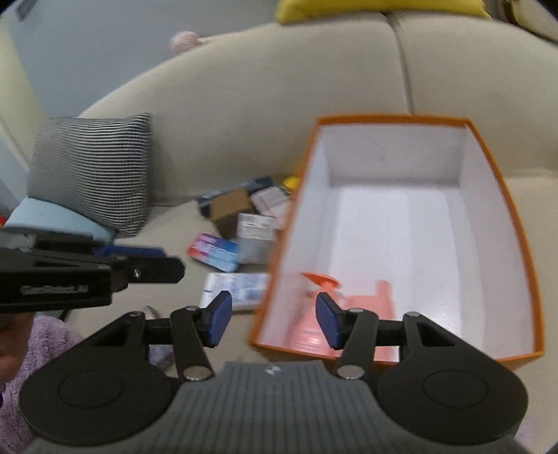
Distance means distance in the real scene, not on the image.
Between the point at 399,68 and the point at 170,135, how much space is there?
410 mm

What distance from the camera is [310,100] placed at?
35.0 cm

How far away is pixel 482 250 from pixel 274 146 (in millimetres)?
331

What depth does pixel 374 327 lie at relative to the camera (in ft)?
0.266

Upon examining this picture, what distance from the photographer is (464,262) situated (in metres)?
0.236

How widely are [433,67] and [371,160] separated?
7.25 inches

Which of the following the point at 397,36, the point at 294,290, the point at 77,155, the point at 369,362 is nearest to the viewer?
the point at 369,362

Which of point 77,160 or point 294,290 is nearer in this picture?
point 294,290

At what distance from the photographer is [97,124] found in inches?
15.37

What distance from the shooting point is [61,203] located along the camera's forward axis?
448 mm

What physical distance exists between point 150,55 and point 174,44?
0.109m

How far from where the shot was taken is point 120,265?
0.510 ft

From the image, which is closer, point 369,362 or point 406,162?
point 369,362

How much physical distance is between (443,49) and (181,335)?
448 millimetres

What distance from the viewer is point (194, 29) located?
43.2cm

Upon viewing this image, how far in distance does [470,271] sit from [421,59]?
0.301 m

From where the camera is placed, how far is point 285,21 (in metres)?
0.313

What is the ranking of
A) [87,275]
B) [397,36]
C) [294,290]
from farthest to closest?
[397,36]
[294,290]
[87,275]

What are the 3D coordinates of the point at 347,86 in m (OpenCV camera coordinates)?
(0.095, -0.220, 0.326)

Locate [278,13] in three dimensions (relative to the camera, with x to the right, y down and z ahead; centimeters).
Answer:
(-0.5, -37.1, 31.3)

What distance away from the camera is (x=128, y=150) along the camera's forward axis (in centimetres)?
40.2

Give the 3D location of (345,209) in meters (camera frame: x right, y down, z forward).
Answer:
(0.082, -0.037, 0.333)
